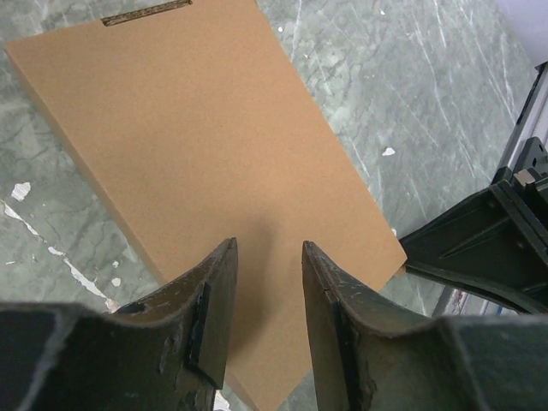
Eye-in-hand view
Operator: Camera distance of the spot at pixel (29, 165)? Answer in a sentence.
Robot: Looking through the camera, the spot at pixel (29, 165) is about 6.2 in away.
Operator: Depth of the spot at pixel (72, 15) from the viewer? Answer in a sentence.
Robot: The spot at pixel (72, 15) is at a depth of 7.0 in.
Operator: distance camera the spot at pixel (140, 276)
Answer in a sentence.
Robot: In camera coordinates, the spot at pixel (140, 276) has a depth of 6.7 in.
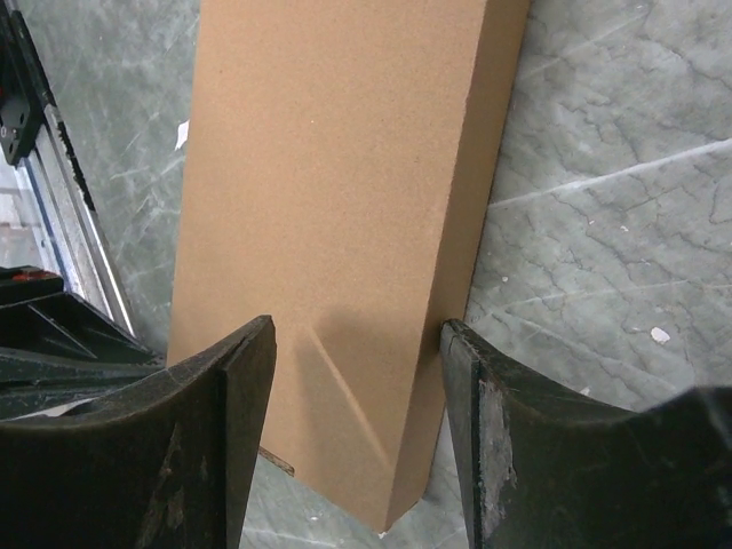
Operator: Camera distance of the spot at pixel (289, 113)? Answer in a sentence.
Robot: Looking through the camera, the spot at pixel (289, 113) is about 6.5 in away.
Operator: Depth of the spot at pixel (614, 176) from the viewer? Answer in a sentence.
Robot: The spot at pixel (614, 176) is at a depth of 5.3 in.
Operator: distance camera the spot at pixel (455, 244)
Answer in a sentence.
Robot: In camera coordinates, the spot at pixel (455, 244) has a depth of 5.6 in.
